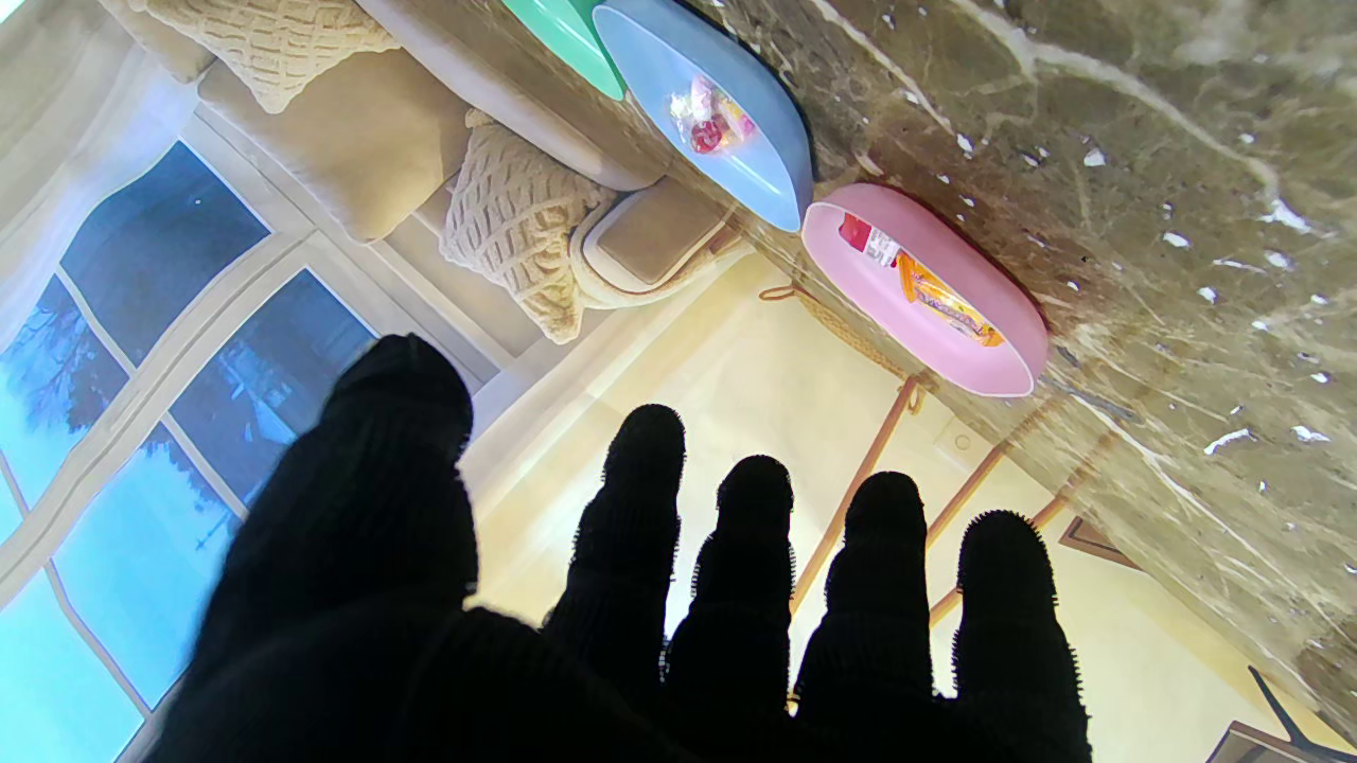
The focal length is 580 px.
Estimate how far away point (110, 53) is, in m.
0.62
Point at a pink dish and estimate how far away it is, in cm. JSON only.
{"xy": [997, 372], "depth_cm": 29.1}
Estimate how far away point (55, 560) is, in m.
0.57
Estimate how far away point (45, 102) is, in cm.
62.1
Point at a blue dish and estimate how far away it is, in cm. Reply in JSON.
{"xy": [666, 49], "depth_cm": 25.5}
